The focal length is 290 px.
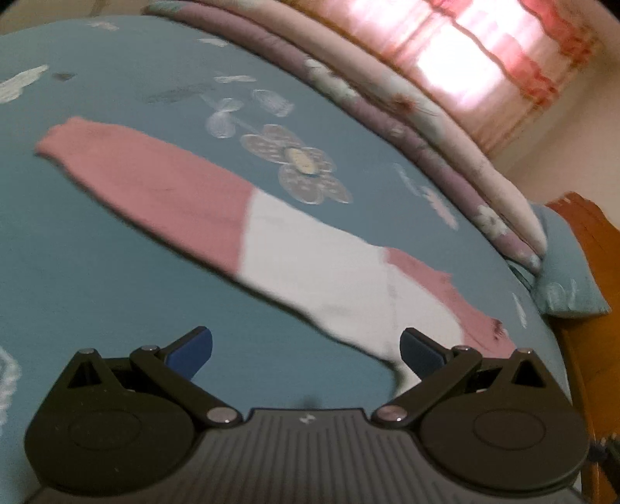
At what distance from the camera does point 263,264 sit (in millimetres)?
242

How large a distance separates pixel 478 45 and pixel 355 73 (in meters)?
1.790

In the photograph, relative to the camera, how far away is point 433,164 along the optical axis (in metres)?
0.836

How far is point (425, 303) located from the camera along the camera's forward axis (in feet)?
1.155

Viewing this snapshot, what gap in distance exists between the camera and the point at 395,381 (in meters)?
0.254

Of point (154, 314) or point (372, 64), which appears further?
point (372, 64)

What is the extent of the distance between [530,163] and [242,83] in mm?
2578

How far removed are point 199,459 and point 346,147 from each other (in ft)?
1.987

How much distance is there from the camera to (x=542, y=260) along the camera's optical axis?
94.2 cm

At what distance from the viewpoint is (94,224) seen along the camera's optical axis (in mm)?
175

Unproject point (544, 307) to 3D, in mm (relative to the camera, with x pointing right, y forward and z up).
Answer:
(972, 873, -179)

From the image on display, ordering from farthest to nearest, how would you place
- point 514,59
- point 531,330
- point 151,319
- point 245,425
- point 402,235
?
point 514,59, point 531,330, point 402,235, point 151,319, point 245,425

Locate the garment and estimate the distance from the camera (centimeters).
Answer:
(271, 232), 27.2 centimeters

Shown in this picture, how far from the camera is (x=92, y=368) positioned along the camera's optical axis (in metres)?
0.073

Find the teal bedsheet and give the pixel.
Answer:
[97, 232]

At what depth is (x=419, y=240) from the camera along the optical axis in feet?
1.617

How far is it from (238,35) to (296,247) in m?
0.812

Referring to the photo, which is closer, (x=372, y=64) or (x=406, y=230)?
(x=406, y=230)

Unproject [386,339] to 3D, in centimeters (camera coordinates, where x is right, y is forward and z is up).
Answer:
(8.0, 27.0, -7.5)
